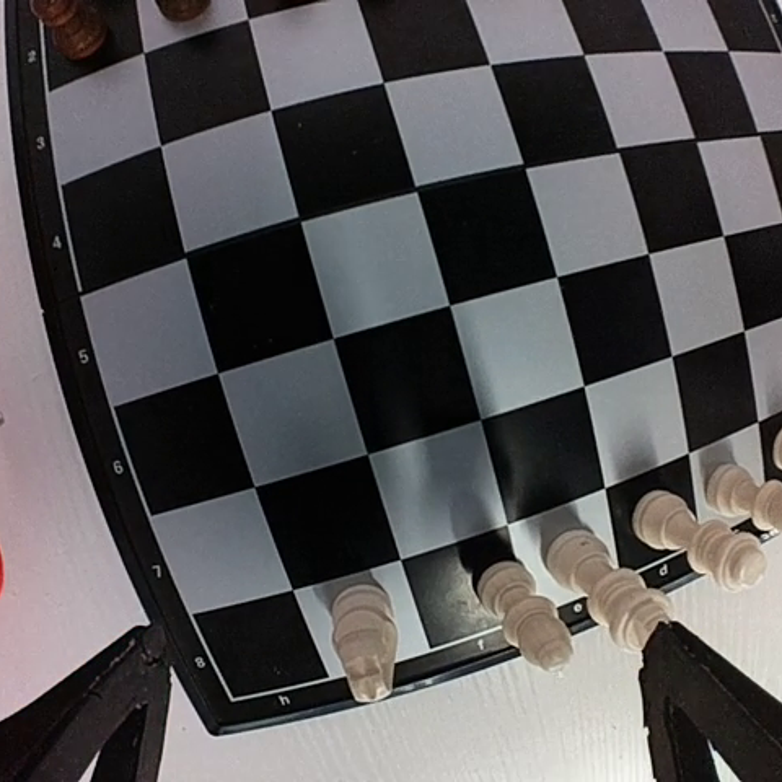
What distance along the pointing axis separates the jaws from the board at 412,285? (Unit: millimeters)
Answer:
Around 78 mm to go.
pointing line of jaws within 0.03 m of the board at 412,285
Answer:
nope
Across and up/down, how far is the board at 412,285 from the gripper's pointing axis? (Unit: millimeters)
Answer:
The gripper should go 2 mm right and 49 mm up.
